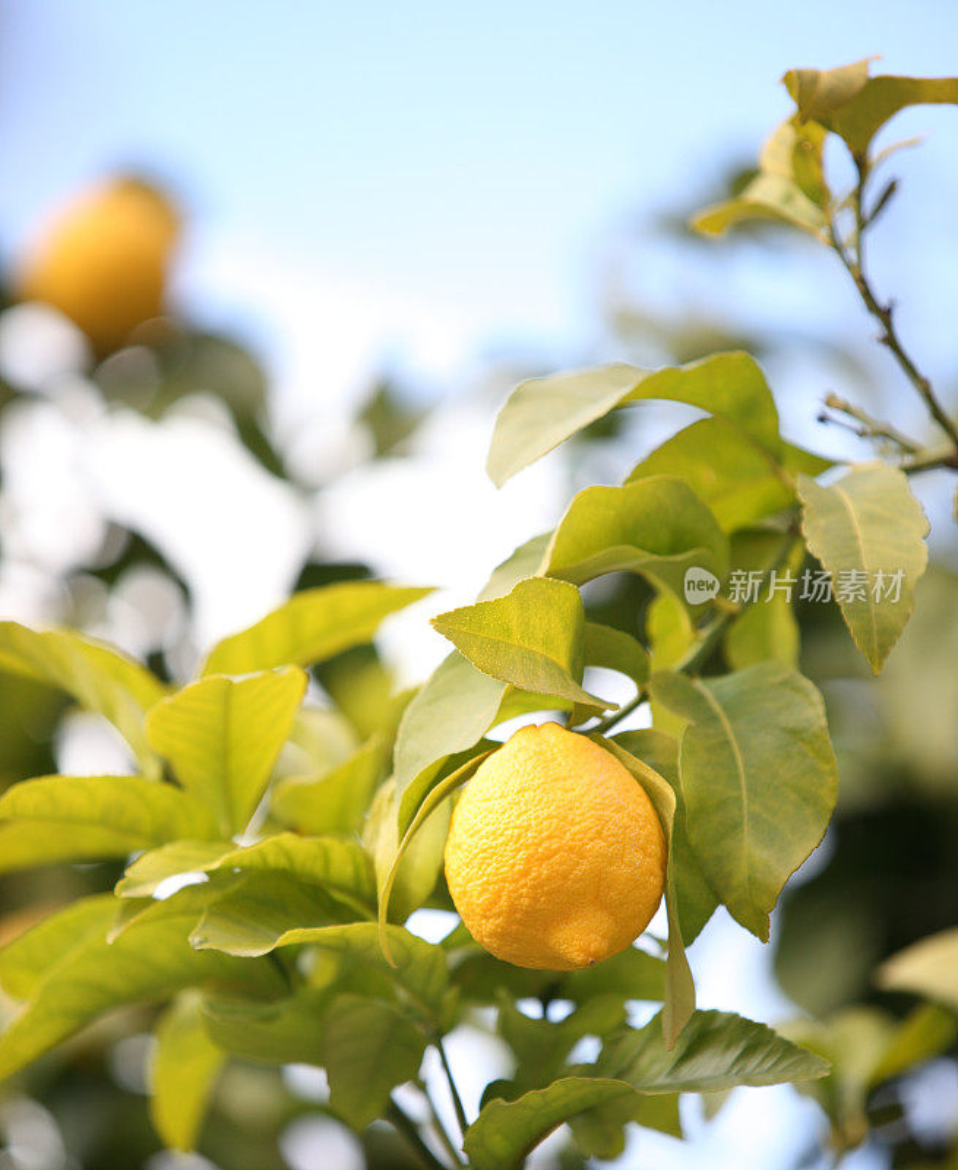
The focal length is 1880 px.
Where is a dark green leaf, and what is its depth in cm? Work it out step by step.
Position in the image: (619, 388)
Edge pixels: (496, 423), (765, 382)
Apparent size = sqrt((765 - 496)^2 + (423 - 382)^2) = 272 px
Actual size ≈ 9.7 cm
Depth = focal length * actual size / apparent size = 1880 * 9.7 / 272 = 67.0 cm
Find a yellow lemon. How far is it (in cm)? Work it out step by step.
Position in the image: (555, 851)
Edge pixels: (543, 726), (566, 968)
Apparent size = sqrt((566 - 543)^2 + (968 - 726)^2) = 243 px
Actual size ≈ 7.5 cm
Depth = focal length * actual size / apparent size = 1880 * 7.5 / 243 = 58.0 cm
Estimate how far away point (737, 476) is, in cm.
72.7
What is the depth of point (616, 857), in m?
0.573
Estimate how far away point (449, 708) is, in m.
0.608
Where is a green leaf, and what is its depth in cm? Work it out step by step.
Position in the image: (677, 952)
Edge pixels: (619, 742), (674, 1040)
Apparent size = sqrt((674 - 619)^2 + (1040 - 742)^2) = 303 px
Actual size ≈ 9.2 cm
Depth = focal length * actual size / apparent size = 1880 * 9.2 / 303 = 57.1 cm
